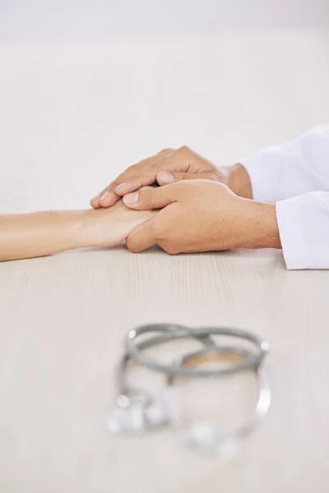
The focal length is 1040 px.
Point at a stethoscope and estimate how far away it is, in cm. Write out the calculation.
Location: (187, 366)
Edges: (115, 401), (261, 366)
Apparent span = √((261 - 115)² + (401 - 366)²) = 150 px
Actual span ≈ 16.0 cm
Distance from the camera = focal length · actual span / apparent span = 1040 · 16.0 / 150 = 110.9 cm
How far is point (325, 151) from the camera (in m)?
1.682
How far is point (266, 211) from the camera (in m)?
1.504
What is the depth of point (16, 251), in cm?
155.3
